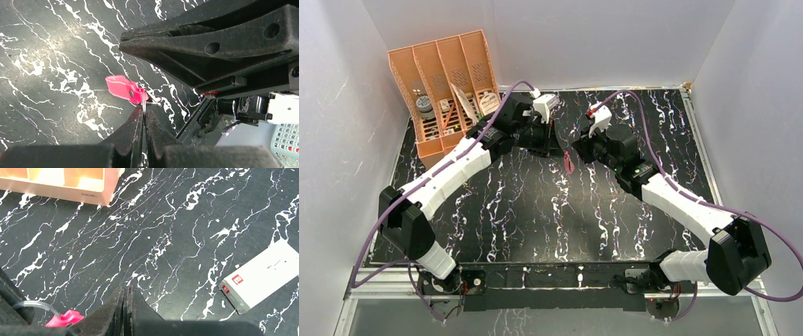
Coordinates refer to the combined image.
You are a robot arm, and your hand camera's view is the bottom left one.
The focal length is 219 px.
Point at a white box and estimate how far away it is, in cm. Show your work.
Pixel: (264, 275)
Opposite edges: (229, 300), (295, 251)
Size in the image = sqrt((295 - 229)**2 + (300 - 251)**2) = 82 px
True size ~ 11.8 cm
Depth = focal length * true size / size in the image = 219 * 11.8 / 82 = 31.5 cm
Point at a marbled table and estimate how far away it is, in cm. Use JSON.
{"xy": [181, 201], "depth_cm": 41.1}
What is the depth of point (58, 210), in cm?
44.2
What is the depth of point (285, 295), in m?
0.325
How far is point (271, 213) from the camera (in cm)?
37.8
